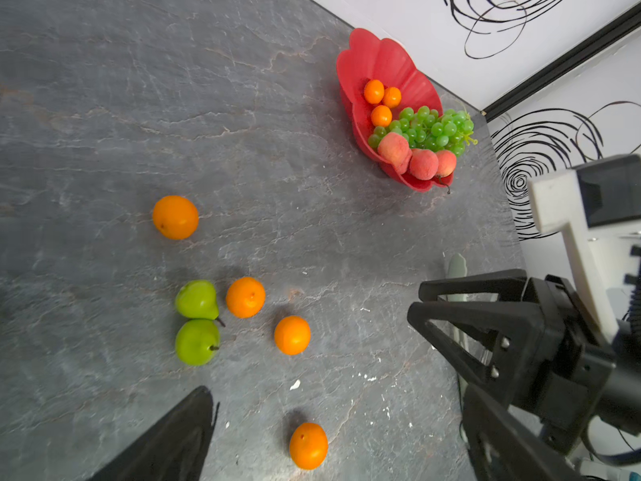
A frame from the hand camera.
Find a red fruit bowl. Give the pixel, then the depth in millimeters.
(376,54), 427 mm
